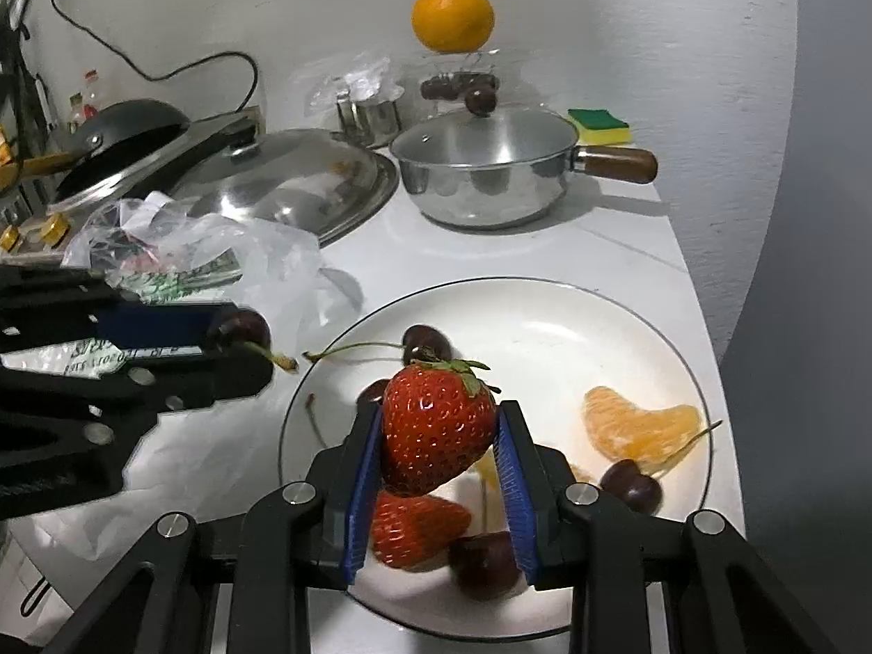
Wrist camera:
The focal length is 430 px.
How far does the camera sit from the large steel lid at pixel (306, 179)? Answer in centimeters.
Estimated at 39.6 centimeters.
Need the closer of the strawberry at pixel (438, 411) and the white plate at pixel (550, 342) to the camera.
It looks like the strawberry is nearer.
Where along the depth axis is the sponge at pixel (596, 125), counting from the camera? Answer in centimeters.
49.1 centimeters.
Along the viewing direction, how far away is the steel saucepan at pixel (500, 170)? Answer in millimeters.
Somewhere near 302 millimeters.
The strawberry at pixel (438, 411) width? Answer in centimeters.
I'd put it at 2.9 centimeters.
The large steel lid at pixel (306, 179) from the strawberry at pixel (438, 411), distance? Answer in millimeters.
It's about 350 millimeters.
